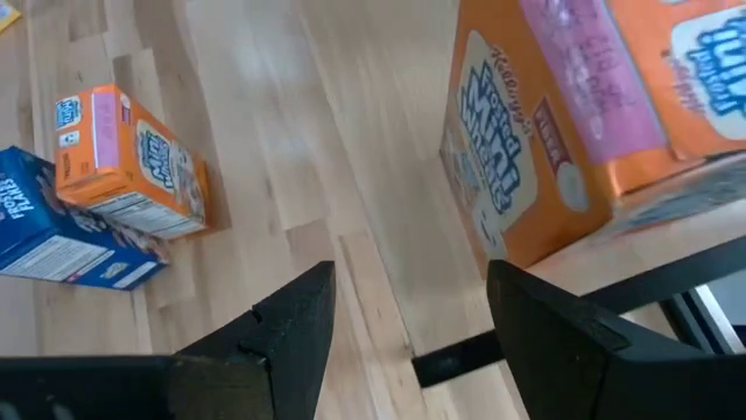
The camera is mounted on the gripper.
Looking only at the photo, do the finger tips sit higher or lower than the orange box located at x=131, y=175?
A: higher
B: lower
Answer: B
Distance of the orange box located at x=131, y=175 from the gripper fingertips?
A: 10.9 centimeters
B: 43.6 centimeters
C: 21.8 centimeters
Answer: C
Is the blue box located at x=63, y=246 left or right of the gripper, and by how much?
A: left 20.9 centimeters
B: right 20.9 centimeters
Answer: A
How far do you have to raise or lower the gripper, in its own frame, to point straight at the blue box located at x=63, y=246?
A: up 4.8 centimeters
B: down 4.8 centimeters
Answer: B
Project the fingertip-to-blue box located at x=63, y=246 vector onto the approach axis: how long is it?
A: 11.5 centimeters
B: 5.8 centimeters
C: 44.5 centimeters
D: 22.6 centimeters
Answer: A
